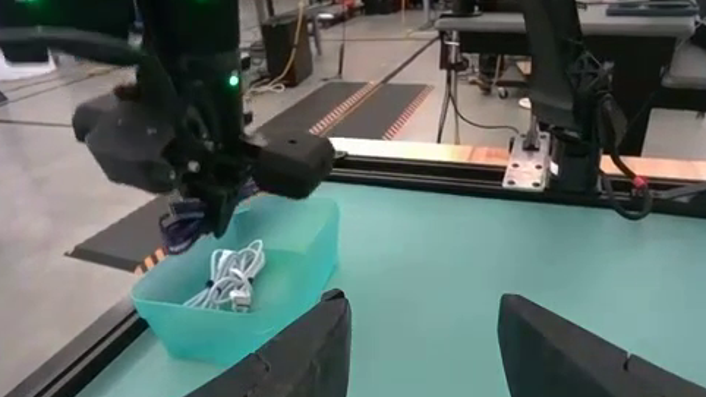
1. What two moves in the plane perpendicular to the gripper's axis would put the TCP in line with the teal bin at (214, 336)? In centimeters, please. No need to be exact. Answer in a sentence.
The alignment correction needed for the teal bin at (214, 336) in the end effector's frame is 14 cm left and 15 cm down.
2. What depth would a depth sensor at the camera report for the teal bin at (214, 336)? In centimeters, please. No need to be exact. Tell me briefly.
Roughly 37 cm.
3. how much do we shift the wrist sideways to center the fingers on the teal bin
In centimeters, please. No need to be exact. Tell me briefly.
14 cm left to line up with the teal bin.
